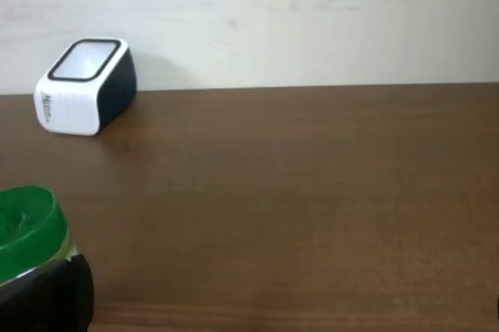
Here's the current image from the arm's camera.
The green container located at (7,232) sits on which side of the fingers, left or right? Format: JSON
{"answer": "left"}
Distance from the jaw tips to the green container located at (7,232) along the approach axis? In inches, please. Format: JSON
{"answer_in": 4.9}
